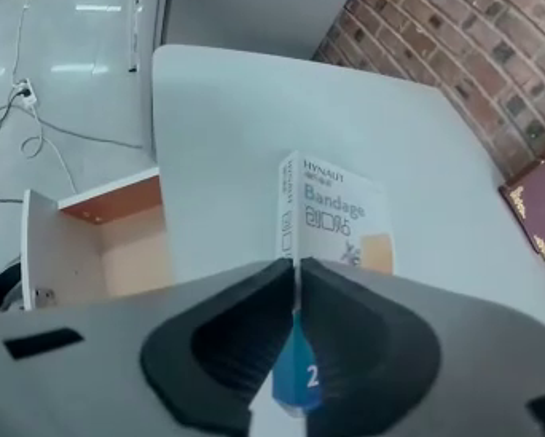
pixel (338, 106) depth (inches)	9.9
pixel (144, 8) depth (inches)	14.0
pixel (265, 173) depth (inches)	7.4
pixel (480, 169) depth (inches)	13.5
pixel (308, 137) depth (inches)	8.5
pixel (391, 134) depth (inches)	10.7
